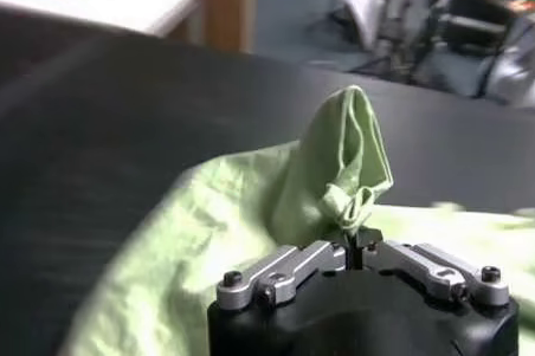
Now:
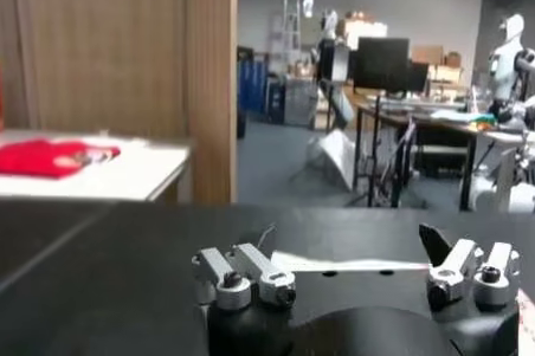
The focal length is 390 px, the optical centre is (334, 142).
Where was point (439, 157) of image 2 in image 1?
[471, 32]
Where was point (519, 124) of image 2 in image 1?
out of view
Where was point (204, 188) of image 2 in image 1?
[216, 27]
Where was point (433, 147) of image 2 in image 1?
[467, 19]
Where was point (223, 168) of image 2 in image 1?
[237, 8]
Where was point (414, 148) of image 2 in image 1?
[446, 17]
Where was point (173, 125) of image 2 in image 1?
out of view
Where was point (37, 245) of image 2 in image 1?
[26, 68]
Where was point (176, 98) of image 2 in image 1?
out of view
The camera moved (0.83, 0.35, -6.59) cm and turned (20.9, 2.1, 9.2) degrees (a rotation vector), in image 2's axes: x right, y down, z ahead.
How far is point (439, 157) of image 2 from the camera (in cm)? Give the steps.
Match in image 1: (471, 32)
Lens distortion: small
Corrected for the turn = (471, 32) rotated by (-20.9, -2.1, -9.2) degrees = (443, 159)
Shift in x = 443 − 439 = 4 px, too small to triangulate
Depth ≈ 422.8 cm
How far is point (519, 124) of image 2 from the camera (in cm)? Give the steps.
Match in image 1: out of view, so can't triangulate
Depth ≈ 273.5 cm
